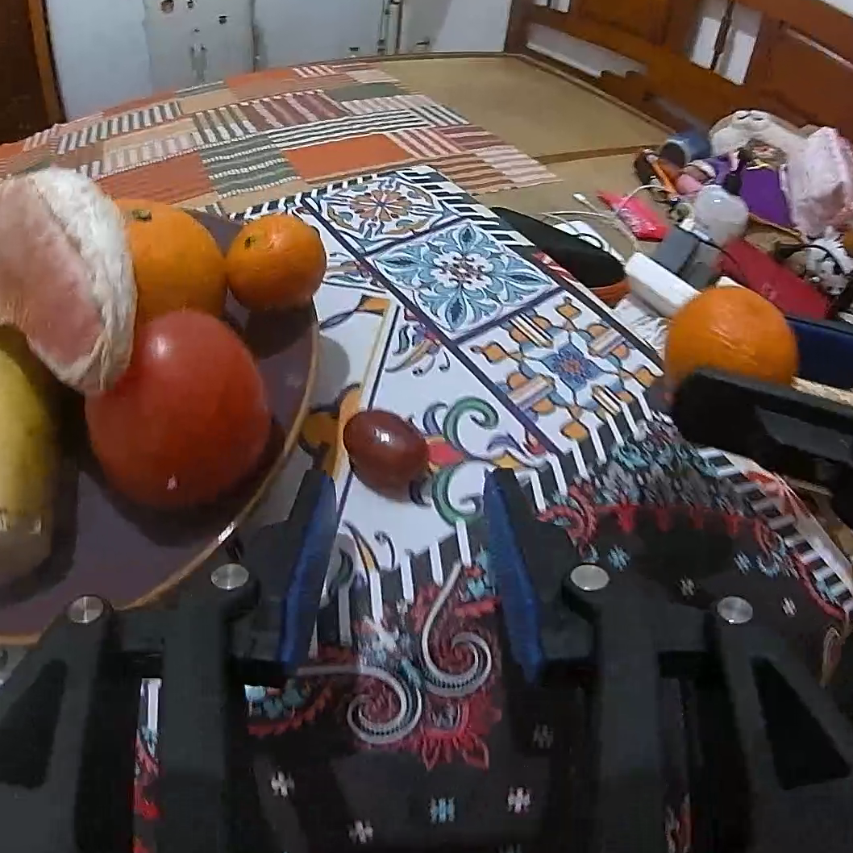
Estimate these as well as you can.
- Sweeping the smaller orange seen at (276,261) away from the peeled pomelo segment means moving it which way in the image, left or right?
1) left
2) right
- 2
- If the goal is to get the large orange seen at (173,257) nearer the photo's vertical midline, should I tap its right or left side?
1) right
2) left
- 2
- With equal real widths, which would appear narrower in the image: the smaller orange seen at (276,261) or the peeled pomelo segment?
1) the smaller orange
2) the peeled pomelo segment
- 1
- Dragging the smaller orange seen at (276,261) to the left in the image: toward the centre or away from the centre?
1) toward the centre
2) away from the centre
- 2
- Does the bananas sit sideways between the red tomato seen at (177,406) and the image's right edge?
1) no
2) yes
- 1
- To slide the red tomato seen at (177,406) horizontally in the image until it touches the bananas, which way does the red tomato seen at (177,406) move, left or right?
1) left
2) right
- 1
